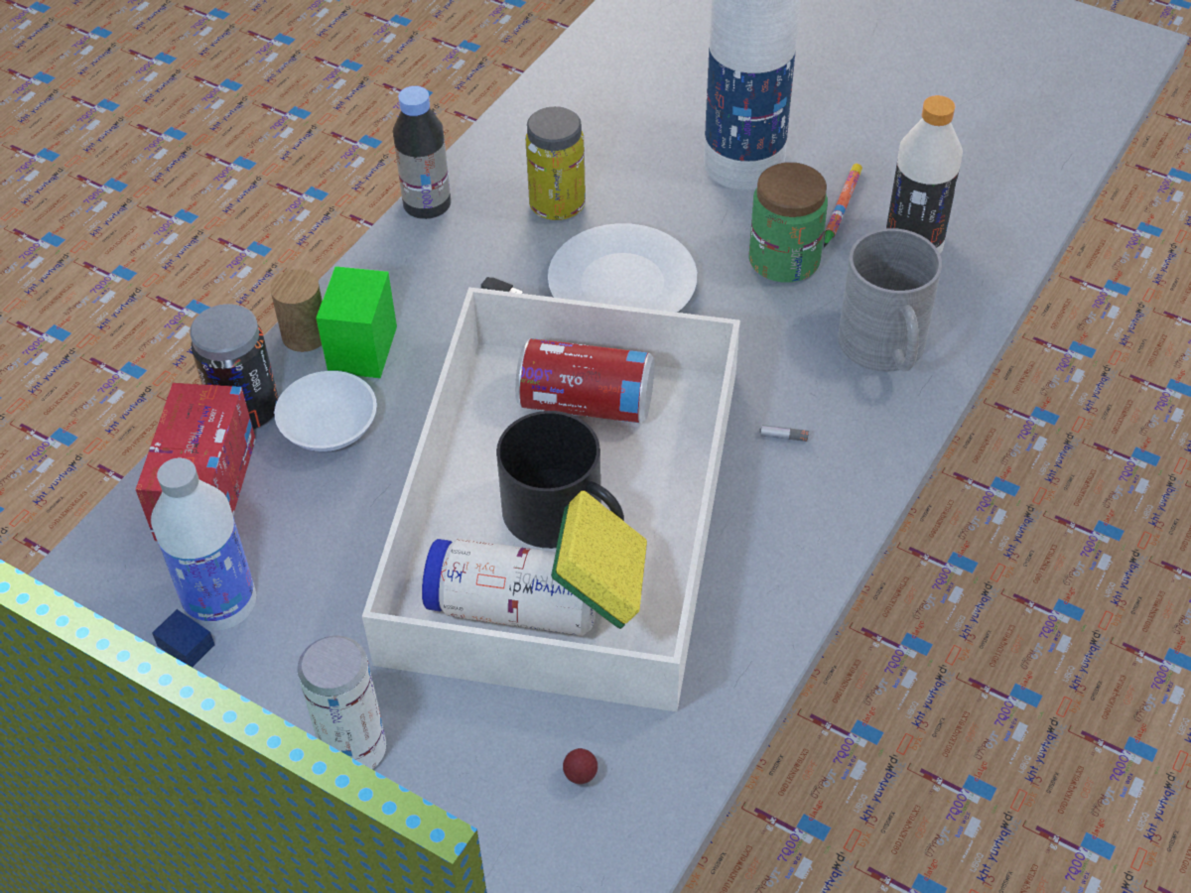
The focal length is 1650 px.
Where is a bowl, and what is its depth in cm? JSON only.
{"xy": [326, 411], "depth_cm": 157.1}
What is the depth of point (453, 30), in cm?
315.9
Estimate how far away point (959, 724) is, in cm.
219.0
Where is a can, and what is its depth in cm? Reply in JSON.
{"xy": [342, 699], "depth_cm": 123.4}
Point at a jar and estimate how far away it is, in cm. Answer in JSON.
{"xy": [555, 163], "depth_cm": 167.1}
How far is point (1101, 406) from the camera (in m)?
2.54
